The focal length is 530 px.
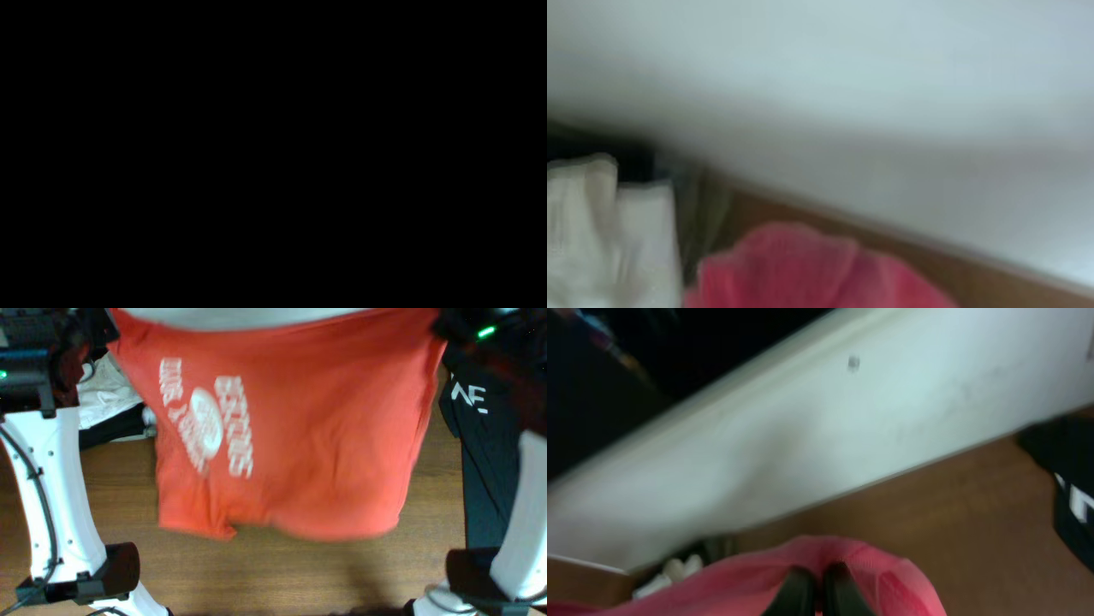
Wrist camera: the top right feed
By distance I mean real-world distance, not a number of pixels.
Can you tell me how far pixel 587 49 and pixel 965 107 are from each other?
35.6 centimetres

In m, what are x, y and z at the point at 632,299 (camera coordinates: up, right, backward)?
(-0.124, -0.160, -0.439)

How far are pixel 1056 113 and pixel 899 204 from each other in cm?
20.6

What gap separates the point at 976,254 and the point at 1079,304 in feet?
0.419

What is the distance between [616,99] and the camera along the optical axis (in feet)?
1.801

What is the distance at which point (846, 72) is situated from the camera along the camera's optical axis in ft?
1.535

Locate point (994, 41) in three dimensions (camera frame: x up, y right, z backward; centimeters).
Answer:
(8.4, 12.8, -41.8)

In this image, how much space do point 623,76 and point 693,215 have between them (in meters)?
0.167

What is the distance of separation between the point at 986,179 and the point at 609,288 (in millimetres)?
373

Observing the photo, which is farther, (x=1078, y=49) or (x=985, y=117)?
(x=985, y=117)

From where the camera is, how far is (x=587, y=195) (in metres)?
0.468

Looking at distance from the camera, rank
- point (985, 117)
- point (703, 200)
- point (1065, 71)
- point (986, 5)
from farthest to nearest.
point (703, 200), point (985, 117), point (1065, 71), point (986, 5)

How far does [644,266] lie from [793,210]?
0.210 m

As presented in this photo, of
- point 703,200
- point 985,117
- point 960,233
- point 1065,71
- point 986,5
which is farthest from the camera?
point 960,233

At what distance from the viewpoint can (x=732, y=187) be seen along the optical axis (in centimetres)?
61.7

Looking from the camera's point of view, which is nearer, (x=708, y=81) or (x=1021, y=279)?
(x=708, y=81)

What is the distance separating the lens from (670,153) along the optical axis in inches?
23.52

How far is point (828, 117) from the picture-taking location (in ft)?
1.703

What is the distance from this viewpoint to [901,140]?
1.738 ft

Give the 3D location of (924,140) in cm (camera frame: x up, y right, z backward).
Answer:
(1.4, 9.6, -52.4)

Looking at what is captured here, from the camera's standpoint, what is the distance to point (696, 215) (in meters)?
0.575

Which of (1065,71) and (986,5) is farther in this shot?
(1065,71)

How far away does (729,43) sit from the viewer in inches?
18.09
